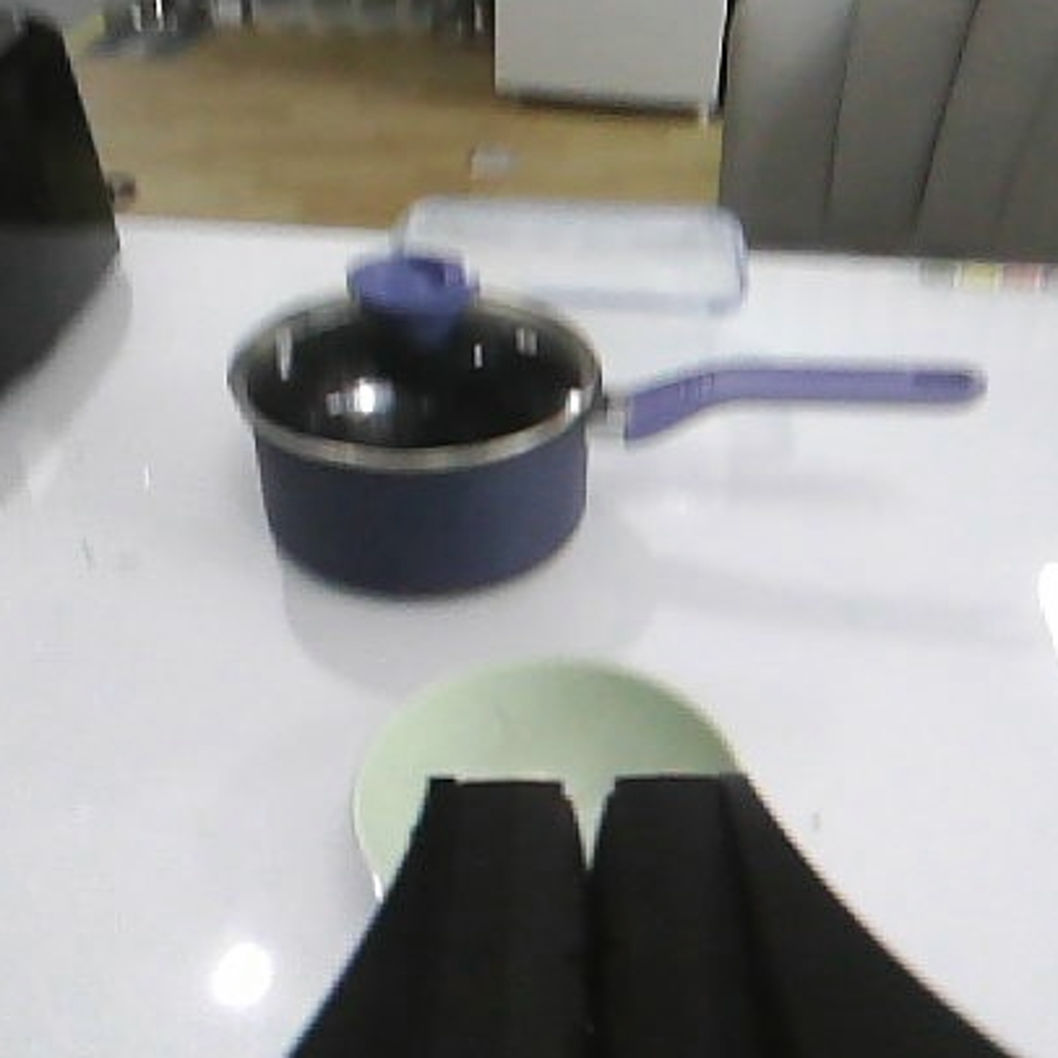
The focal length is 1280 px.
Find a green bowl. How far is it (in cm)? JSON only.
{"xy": [587, 725], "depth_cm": 49.2}
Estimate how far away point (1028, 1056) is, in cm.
43.1
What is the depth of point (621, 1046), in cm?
8.3
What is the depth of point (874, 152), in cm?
164.2
